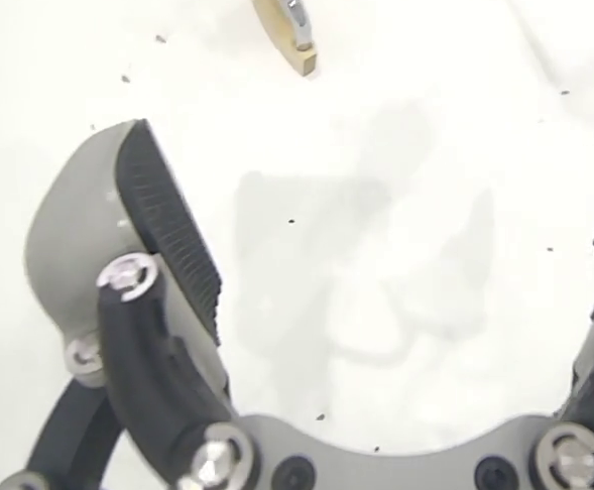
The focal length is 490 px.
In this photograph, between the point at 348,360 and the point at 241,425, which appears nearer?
the point at 241,425

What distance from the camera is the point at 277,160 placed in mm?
227

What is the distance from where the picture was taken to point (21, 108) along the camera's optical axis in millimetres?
225

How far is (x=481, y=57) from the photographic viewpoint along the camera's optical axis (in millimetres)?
219

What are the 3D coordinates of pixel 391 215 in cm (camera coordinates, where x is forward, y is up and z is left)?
(23.1, 1.3, -4.5)

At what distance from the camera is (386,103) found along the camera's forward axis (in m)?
0.223

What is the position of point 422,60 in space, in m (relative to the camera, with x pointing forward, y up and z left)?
(0.219, 0.088, -0.059)

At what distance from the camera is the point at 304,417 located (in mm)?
245

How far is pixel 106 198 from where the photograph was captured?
9.4 centimetres

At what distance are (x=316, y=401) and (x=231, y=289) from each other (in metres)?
0.066

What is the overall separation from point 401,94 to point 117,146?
0.510 ft

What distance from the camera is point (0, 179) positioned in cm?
22.9

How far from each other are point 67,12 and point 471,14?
18.7 cm

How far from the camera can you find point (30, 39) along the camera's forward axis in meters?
0.220

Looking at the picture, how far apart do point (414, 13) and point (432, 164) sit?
76 millimetres

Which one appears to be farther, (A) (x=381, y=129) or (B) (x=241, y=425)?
(A) (x=381, y=129)

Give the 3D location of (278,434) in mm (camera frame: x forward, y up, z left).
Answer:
(71, -25, 2)

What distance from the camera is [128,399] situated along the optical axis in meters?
0.080

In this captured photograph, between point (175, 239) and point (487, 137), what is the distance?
0.178 meters

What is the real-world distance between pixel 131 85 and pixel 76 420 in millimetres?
169

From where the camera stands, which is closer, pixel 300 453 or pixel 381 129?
pixel 300 453
